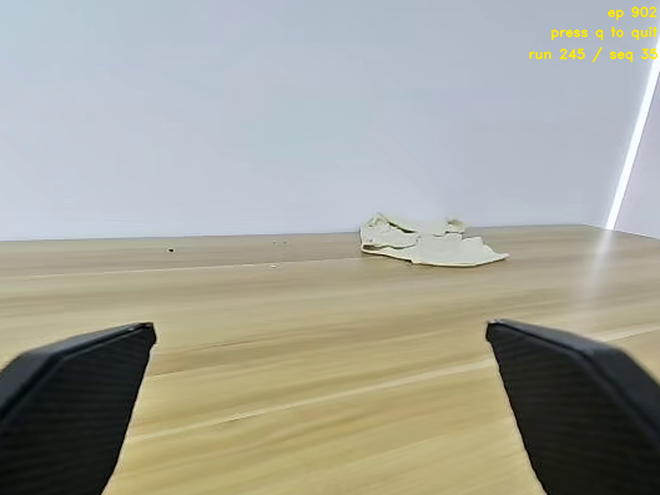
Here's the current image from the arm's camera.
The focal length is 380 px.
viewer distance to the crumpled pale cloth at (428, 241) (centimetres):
66
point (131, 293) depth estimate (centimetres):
38
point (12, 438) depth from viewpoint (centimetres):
5
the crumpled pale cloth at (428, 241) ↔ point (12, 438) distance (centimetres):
65
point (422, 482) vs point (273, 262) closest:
point (422, 482)
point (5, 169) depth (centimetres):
48
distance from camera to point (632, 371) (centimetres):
6
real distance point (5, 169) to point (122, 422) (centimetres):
57
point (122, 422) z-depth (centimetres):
8
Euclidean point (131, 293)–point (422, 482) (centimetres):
33
